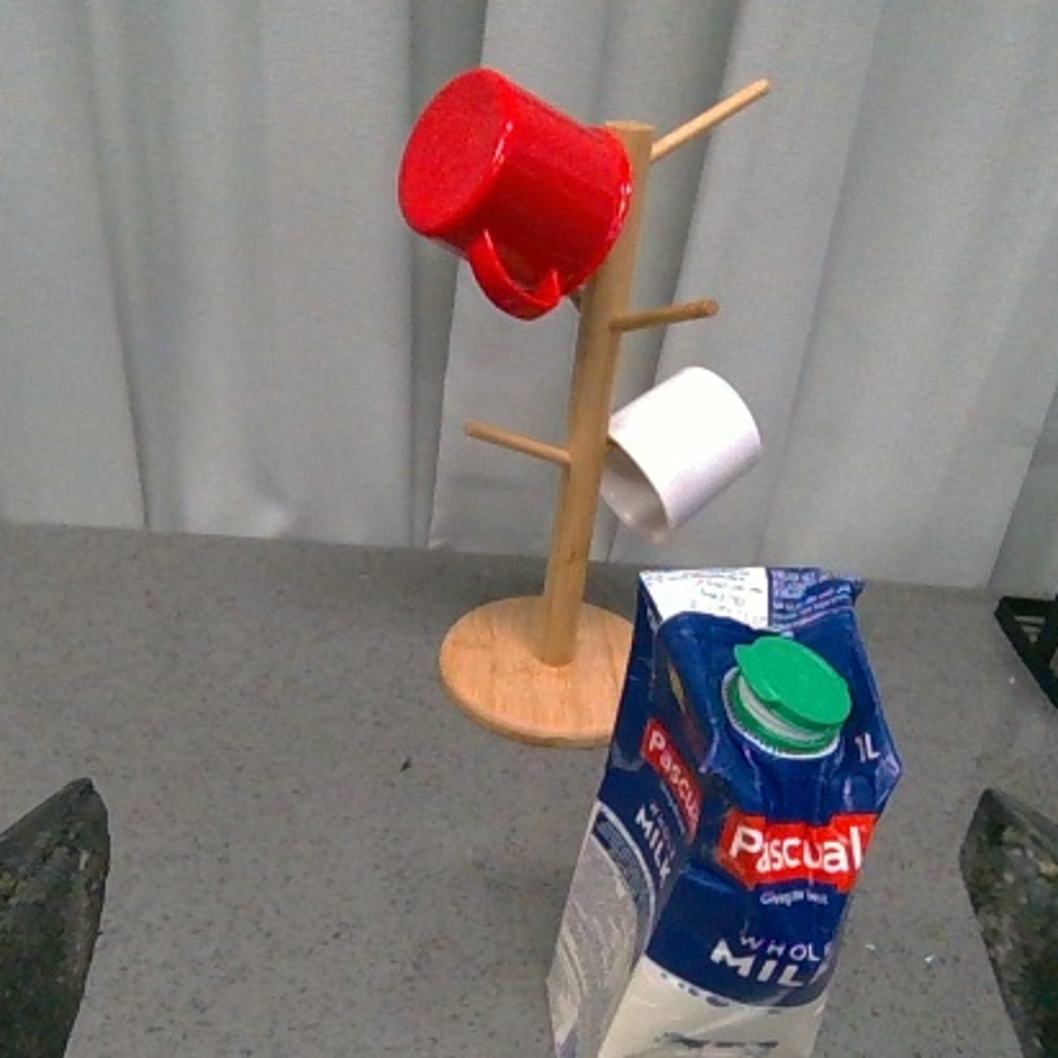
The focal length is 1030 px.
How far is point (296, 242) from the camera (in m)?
0.601
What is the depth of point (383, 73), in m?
0.551
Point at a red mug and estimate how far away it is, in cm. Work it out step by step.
Location: (517, 186)
Endpoints: (409, 142), (608, 248)
Apparent span = sqrt((608 - 409)^2 + (248 - 142)^2) = 225 px
True span: about 9.2 cm
Depth = focal length * true span / apparent span = 1030 * 9.2 / 225 = 42.1 cm
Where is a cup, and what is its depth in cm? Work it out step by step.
Location: (686, 437)
Endpoints: (635, 401), (712, 497)
Apparent span = sqrt((712 - 635)^2 + (497 - 401)^2) = 123 px
True span: about 6.2 cm
Depth = focal length * true span / apparent span = 1030 * 6.2 / 123 = 51.9 cm
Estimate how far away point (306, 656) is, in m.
0.596
